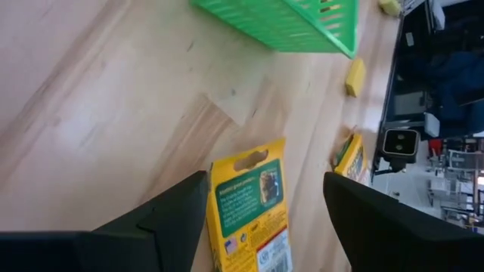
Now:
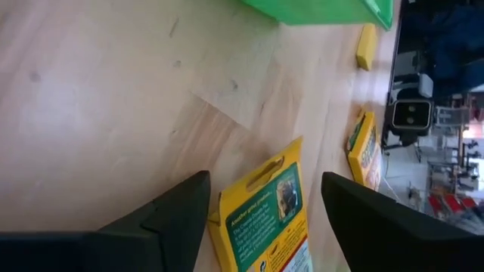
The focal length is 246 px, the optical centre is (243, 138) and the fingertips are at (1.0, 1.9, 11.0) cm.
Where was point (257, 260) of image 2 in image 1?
[238, 230]
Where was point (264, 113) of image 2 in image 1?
[255, 117]
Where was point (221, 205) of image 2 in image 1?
[212, 173]
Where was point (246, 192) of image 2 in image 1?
[233, 170]
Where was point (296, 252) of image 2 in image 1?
[275, 237]
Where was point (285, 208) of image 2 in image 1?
[266, 195]
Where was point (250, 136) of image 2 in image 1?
[242, 133]
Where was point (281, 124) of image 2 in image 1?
[269, 129]
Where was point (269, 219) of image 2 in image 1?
[251, 199]
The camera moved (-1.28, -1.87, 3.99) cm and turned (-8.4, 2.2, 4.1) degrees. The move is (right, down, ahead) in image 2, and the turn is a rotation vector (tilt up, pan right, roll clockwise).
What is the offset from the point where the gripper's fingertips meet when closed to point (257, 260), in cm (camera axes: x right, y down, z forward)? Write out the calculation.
Match in image 1: (238, 230)
Lens distortion: small
Corrected for the turn = (238, 230) rotated by (8.4, -2.2, -4.1) degrees = (234, 191)
Parallax in y = 191 - 260 = -69 px
Pixels from centre = 191 - 138 = 53 px
Depth = (focal length × move down - pixels from centre × move ahead) / parallax = (246 × (-1.87) - 53 × 3.99) / (-69) = (-460.02 - 211.47) / (-69) = -671.49 / (-69) = 9.7 cm
Right of the camera = (x - centre x) × depth / focal length = (257 - 243) × 9.7 / 246 = 0.6 cm
Down from the camera = (y - centre y) × depth / focal length = (260 - 138) × 9.7 / 246 = 4.8 cm
Offset = (right, down, depth) - fingertips = (0.6, 4.8, 9.7) - (1.0, 1.9, 11.0) = (-0.4, 2.9, -1.3) cm
Would the fingertips close on that exact spot? no
